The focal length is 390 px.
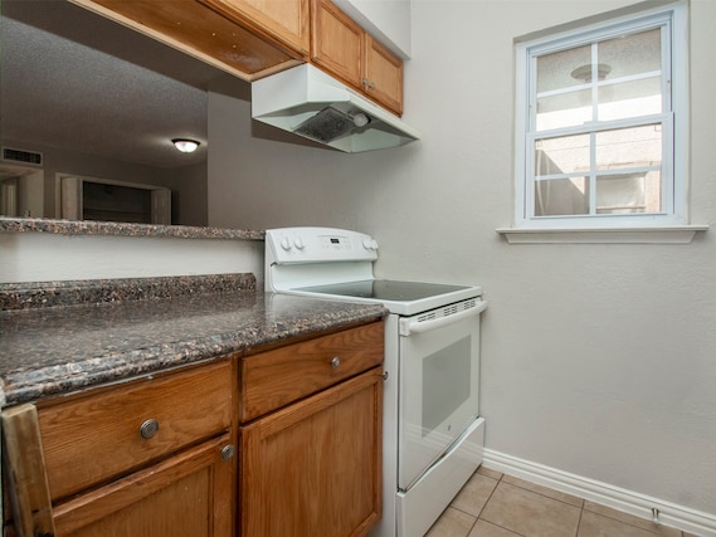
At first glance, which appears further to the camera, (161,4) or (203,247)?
(203,247)

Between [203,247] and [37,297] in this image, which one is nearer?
[37,297]

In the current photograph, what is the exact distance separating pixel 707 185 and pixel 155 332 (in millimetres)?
1782

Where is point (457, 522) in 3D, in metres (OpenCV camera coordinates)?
(0.37, 0.95, 1.45)

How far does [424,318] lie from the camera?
133 cm

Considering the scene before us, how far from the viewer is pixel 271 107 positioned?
1.66m

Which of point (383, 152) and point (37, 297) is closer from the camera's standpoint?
point (37, 297)

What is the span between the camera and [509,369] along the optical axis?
5.77ft

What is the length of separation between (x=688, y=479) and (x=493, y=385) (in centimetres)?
75

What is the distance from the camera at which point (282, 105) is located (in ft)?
5.32

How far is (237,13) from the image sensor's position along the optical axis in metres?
1.27

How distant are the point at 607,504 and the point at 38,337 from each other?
1.94 meters

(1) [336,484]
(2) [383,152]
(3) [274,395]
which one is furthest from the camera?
(2) [383,152]

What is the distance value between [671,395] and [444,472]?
897 mm

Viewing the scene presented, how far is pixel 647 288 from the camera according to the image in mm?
1452

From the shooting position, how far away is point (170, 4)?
1.23 m

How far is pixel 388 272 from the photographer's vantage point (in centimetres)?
209

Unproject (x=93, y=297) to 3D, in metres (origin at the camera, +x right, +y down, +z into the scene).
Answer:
(-0.77, 0.08, 1.17)

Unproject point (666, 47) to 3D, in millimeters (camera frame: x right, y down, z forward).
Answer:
(1184, -850, 1465)

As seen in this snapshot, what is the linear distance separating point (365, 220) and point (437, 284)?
0.56 m

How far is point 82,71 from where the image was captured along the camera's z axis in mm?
2915

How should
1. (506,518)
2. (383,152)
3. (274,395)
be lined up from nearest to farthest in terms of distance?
1. (274,395)
2. (506,518)
3. (383,152)

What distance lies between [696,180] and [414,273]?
117 centimetres
